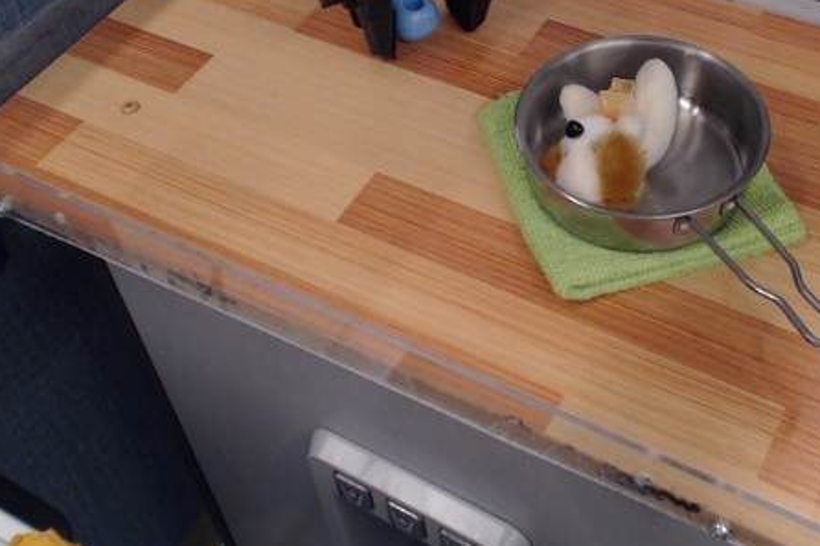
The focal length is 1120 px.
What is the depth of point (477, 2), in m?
0.517
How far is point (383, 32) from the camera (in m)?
0.499
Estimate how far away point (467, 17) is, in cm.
52.8
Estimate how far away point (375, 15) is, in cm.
48.8
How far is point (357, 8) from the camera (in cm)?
48.7
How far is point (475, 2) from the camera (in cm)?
51.7
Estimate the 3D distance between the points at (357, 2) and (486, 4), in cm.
6.6
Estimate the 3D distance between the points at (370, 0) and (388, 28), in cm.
2.3
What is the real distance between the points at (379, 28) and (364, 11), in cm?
1.4
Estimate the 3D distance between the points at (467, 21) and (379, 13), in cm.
5.5
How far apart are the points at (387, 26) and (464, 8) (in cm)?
4.6
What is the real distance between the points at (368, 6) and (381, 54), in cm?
3.5
